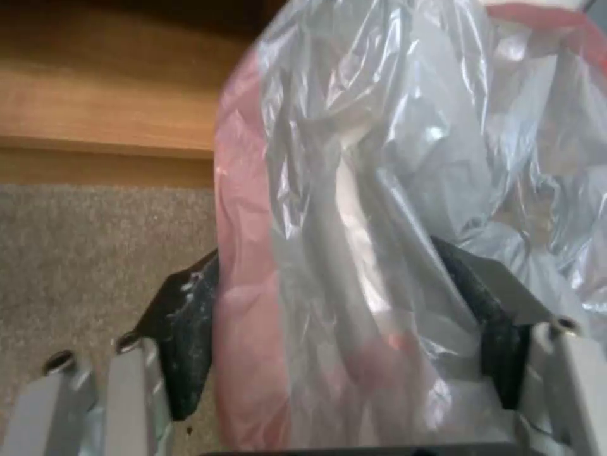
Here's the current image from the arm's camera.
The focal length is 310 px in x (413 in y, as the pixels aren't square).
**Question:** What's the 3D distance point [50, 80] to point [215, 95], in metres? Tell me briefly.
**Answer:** Roughly 0.18 meters.

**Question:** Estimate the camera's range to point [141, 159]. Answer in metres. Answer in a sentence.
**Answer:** The camera is 0.37 meters from point [141, 159].

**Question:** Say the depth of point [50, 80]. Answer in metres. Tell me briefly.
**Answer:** 0.35 meters from the camera.

